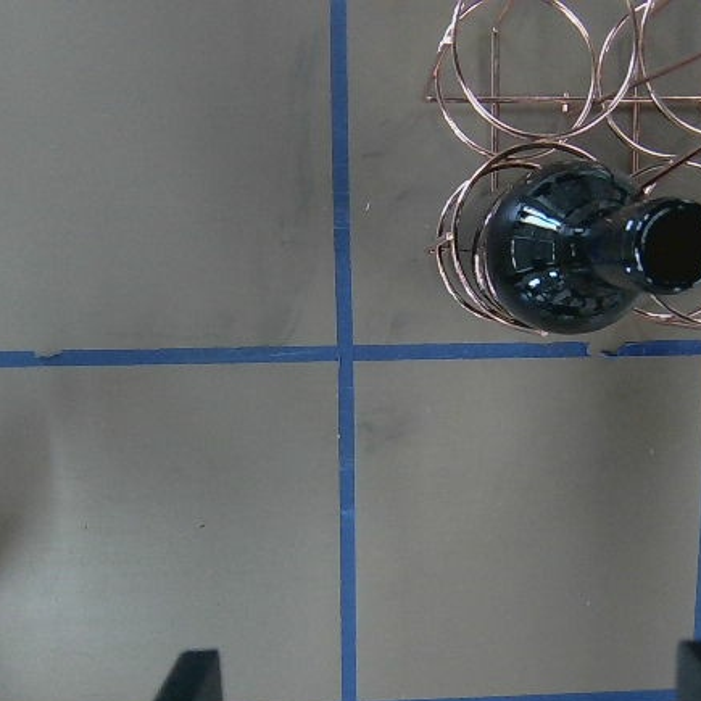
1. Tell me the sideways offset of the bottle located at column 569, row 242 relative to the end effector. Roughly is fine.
Right: 6 cm
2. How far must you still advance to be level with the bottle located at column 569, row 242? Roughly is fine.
13 cm
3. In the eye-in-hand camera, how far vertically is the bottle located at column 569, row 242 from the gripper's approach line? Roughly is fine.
Up: 10 cm
